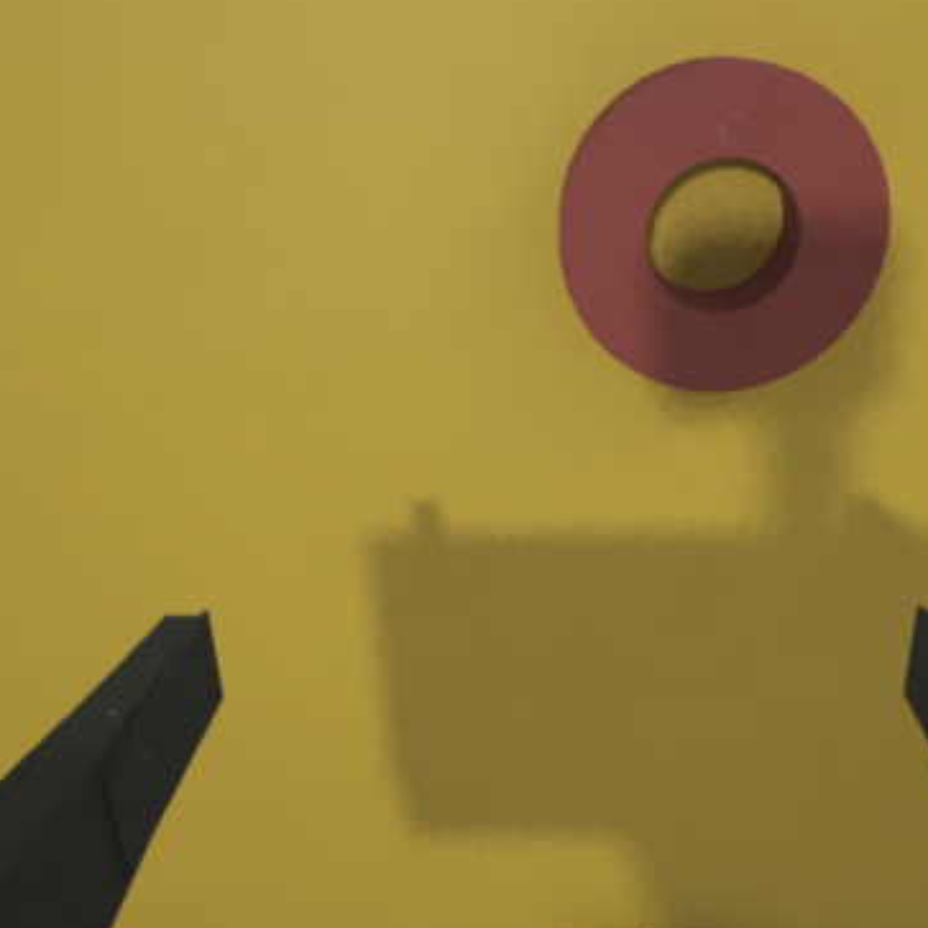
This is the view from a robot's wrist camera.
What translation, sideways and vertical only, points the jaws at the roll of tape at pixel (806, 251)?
right by 5.1 cm / up by 3.1 cm

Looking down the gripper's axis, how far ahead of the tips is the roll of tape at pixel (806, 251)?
9.8 cm

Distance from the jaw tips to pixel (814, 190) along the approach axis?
9.8 cm

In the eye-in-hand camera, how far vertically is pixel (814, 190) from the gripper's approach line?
up by 4.3 cm

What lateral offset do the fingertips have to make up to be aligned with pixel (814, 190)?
right by 5.1 cm

